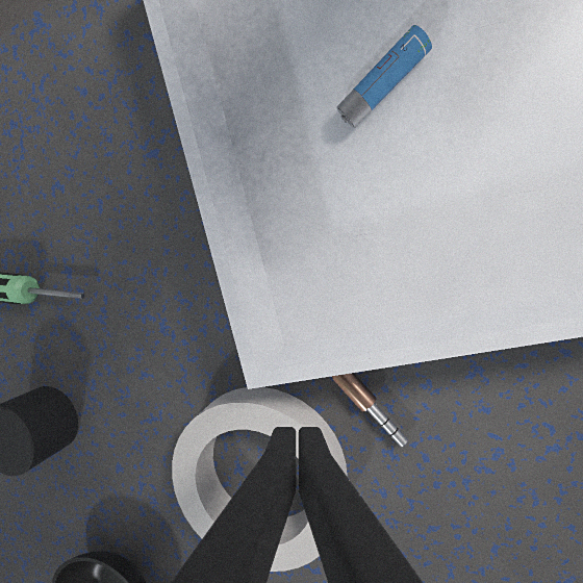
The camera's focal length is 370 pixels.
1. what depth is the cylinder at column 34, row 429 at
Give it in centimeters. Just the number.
25.2
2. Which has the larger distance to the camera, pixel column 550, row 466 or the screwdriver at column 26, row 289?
screwdriver at column 26, row 289
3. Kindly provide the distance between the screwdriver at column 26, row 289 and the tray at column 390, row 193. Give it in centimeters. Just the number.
25.6
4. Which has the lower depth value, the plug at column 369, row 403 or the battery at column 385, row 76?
battery
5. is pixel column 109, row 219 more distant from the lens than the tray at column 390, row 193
Yes
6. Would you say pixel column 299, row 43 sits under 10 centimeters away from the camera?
No
